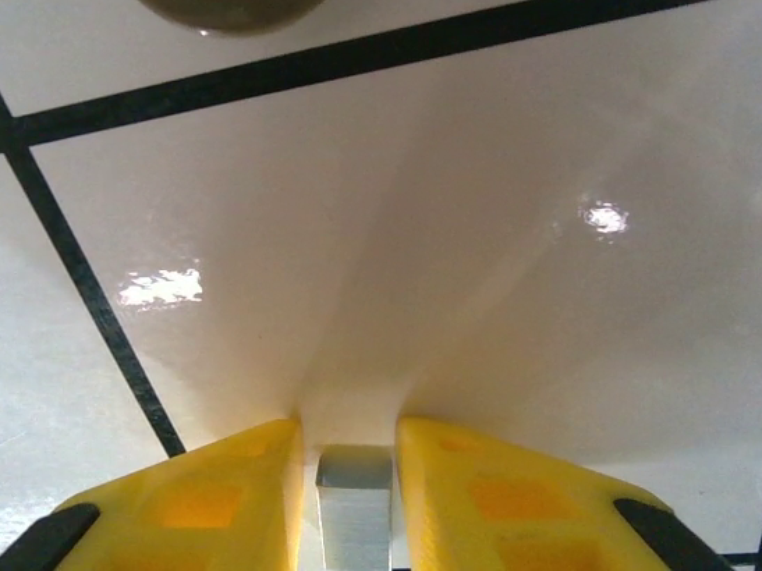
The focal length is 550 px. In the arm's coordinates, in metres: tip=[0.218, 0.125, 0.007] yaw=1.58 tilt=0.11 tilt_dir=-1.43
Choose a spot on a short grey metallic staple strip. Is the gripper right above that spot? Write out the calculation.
Short grey metallic staple strip: pixel (354, 522)
Where the gripper would land: (351, 445)
Error right in the picture ≈ 0.001 m
Error up in the picture ≈ -0.014 m
Picture right, in the arm's axes = (cos(yaw), sin(yaw)) = (cos(1.58), sin(1.58)) = (-0.009, 1.000)
Picture up, in the arm's axes = (-sin(yaw), cos(yaw)) = (-1.000, -0.009)
Move = error right * picture right + error up * picture up = 0.001 * (-0.009, 1.000) + (-0.014) * (-1.000, -0.009) = (0.014, 0.001) m
New position = tip + move = (0.218, 0.125) + (0.014, 0.001) = (0.232, 0.126) m
Length of the move = sqrt(0.014^2 + 0.001^2) = 0.014 m
Lined up (within 0.02 m)? 0.014 < 0.02, so yes
